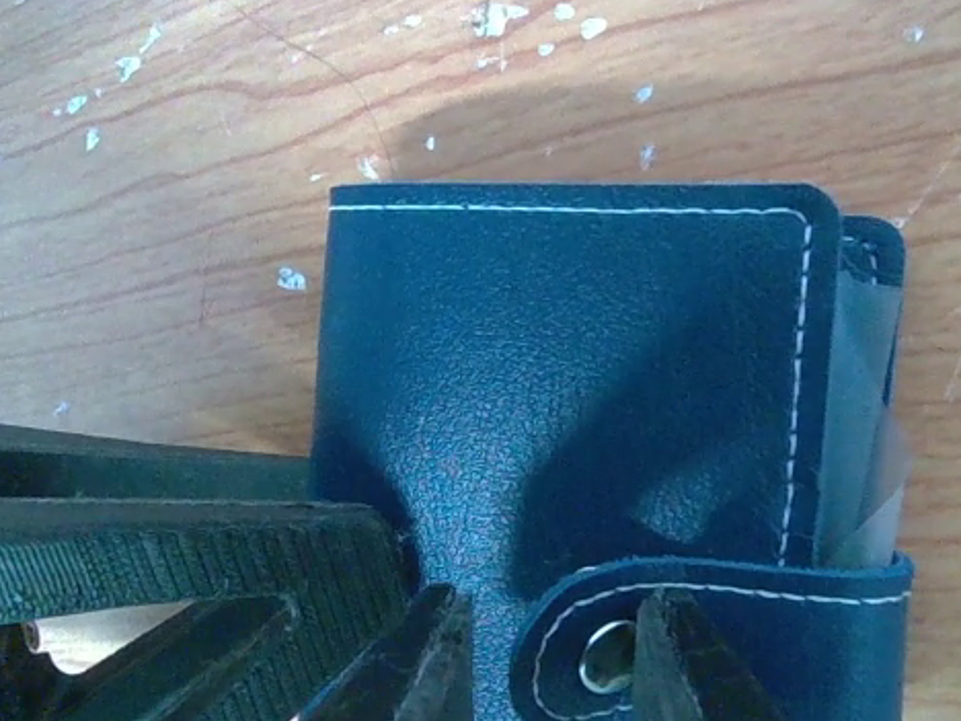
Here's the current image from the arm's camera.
[request] To push the small navy strap near x=822, y=633 away from the leather near x=575, y=383, should I put my hand on the right or left side of the small navy strap near x=822, y=633, as seen from the camera?
[reply] left
[request] In a Cartesian frame with y pointing up over the image, would subtracting the y of the small navy strap near x=822, y=633 from the y of the leather near x=575, y=383 give a positive or negative number?
[reply] positive
[request] To pass between the small navy strap near x=822, y=633 and the leather near x=575, y=383 without going around either, which side of the leather near x=575, y=383 should the fingers skim past, right or left?
[reply] right
